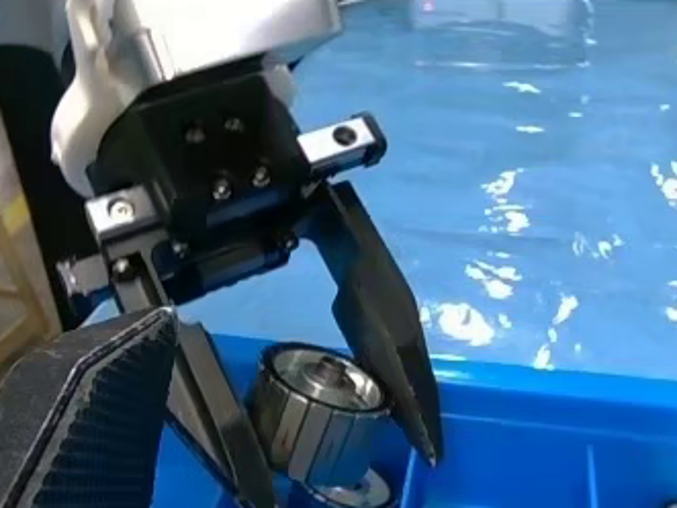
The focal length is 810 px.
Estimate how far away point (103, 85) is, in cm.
17.3
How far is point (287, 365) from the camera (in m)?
0.183
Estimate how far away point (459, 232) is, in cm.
45.5
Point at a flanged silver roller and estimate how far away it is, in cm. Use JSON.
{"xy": [318, 410], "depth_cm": 17.3}
